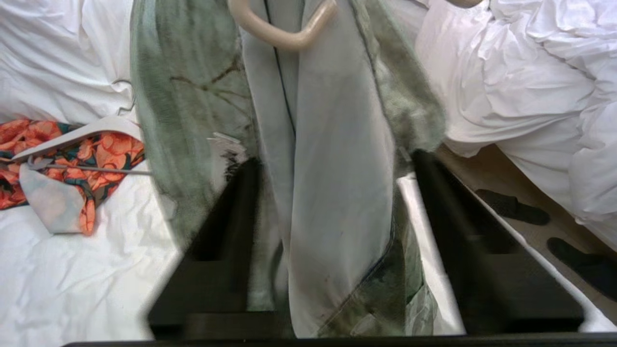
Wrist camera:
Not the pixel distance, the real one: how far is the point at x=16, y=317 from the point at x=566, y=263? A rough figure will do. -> About 59 in
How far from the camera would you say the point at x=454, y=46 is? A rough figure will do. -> About 42 in
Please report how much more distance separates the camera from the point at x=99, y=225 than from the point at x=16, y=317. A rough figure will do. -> About 5 in
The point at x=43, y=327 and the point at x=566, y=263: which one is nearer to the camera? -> The point at x=43, y=327
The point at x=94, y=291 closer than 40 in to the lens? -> Yes
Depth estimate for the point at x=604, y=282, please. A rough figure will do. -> About 40 in
